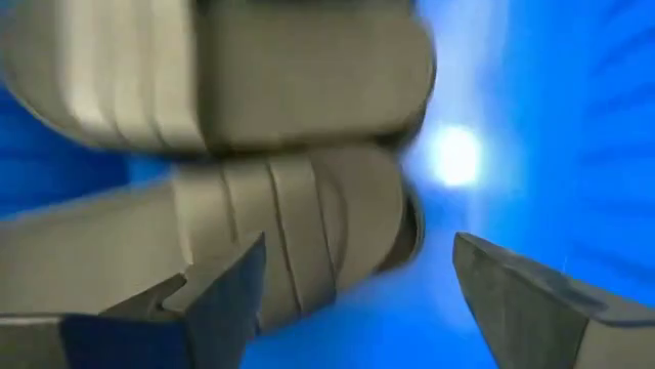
[request] How far off is point (78, 259) from whoever took this picture?
[reply] roughly 20.7 centimeters
[request] Report the depth value at point (561, 92).
[reply] roughly 24.1 centimeters
[request] Depth reading at point (204, 64)?
[reply] roughly 19.2 centimeters
[request] Distance, point (455, 317) to point (214, 282)?
[reply] roughly 25.0 centimeters
